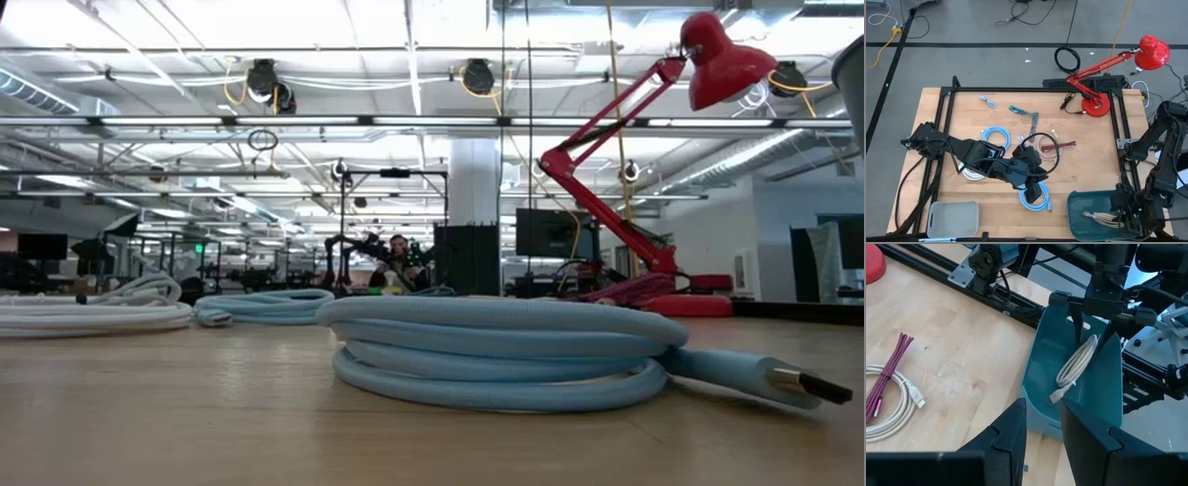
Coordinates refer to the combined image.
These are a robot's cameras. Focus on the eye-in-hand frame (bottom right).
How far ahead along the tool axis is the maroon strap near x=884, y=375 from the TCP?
0.250 m

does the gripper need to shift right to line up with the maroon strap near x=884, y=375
No

